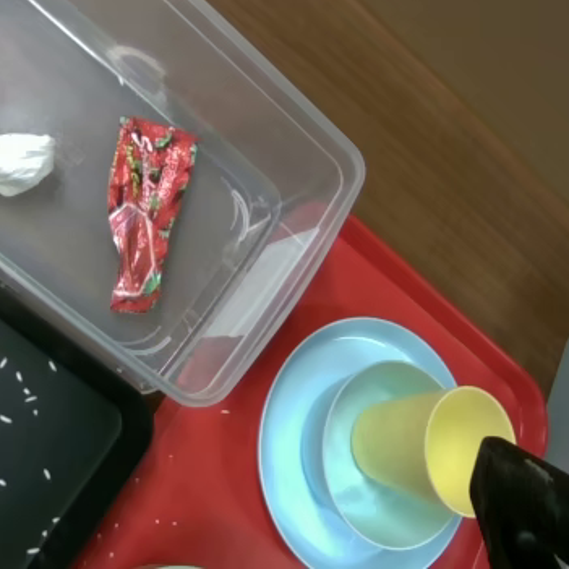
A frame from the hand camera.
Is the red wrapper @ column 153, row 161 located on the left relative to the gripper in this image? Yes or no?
Yes
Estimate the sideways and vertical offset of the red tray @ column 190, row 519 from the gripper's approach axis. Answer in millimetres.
Left by 20 mm / down by 212 mm
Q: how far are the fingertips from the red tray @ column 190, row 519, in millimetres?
267 mm
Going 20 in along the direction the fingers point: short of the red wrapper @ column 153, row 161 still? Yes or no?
No
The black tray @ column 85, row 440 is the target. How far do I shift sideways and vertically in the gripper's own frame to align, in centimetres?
Left by 8.3 cm / down by 15.6 cm
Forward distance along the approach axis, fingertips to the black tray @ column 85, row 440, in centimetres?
17.2 cm
